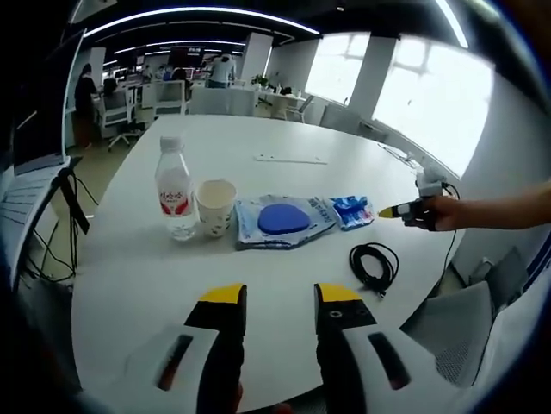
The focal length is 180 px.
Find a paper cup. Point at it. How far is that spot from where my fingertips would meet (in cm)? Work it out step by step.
Where the fingertips would meet: pixel (277, 276), depth ~ 12.4 cm
Paper cup: pixel (217, 194), depth ~ 28.6 cm
Ahead = object depth - fingertip depth = 28.6 - 12.4 = 16.2 cm
Right of the fingertips ~ -10.2 cm
Down from the fingertips ~ -7.0 cm
Total distance = sqrt(ahead**2 + right**2 + down**2) = sqrt(16.2**2 + (-10.2)**2 + (-7.0)**2) = 20.4 cm
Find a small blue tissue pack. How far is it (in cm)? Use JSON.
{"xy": [353, 210], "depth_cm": 43.6}
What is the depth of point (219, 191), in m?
0.288
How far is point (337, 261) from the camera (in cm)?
32.1
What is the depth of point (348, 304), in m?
0.088
